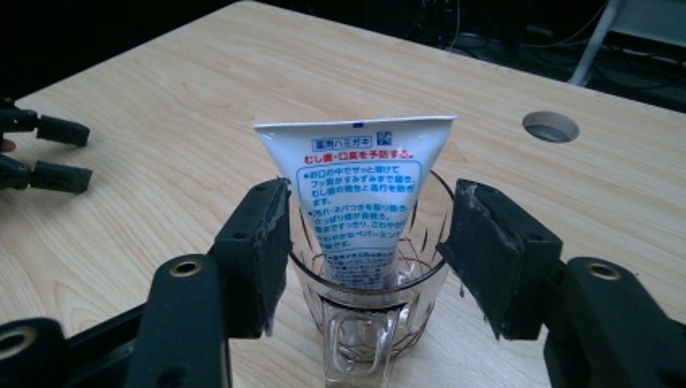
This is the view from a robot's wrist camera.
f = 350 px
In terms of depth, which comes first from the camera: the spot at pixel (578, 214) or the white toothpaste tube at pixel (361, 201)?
The white toothpaste tube at pixel (361, 201) is nearer.
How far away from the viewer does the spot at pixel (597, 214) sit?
Approximately 10.3 in.
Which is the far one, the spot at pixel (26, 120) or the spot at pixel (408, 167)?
The spot at pixel (26, 120) is more distant.
